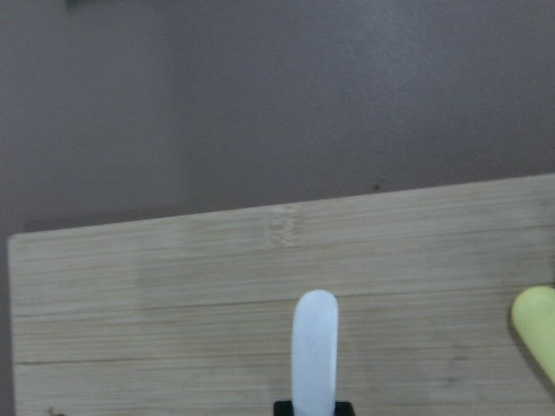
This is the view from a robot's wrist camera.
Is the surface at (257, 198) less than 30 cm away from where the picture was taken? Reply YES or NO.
YES.
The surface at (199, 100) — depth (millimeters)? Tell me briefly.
The depth of the surface at (199, 100) is 207 mm.
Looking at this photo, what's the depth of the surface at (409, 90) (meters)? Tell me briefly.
From where the picture was taken, the surface at (409, 90) is about 0.186 m away.
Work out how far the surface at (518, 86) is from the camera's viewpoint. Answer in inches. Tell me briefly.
The surface at (518, 86) is at a depth of 7.0 in.
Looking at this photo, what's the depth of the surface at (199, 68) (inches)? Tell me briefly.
The surface at (199, 68) is at a depth of 8.2 in.
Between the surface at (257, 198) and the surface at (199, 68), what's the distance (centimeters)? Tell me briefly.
Measured in 3D, the distance from the surface at (257, 198) to the surface at (199, 68) is 7.6 cm.
